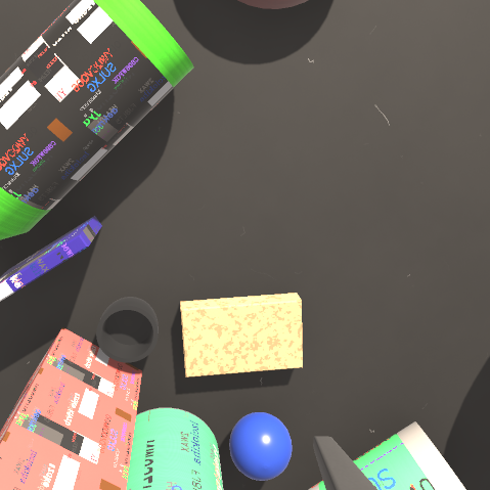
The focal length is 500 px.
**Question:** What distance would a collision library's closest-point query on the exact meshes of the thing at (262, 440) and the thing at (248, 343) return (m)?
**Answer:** Around 0.029 m

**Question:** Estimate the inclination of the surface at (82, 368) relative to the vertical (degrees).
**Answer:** Around 0°

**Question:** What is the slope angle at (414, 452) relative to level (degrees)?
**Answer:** Around 75°

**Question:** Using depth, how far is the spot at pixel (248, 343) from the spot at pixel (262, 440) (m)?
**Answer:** Around 0.059 m

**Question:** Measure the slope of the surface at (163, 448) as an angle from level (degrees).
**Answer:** Around 90°

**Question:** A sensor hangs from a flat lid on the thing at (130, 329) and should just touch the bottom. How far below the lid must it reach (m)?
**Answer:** Around 0.016 m

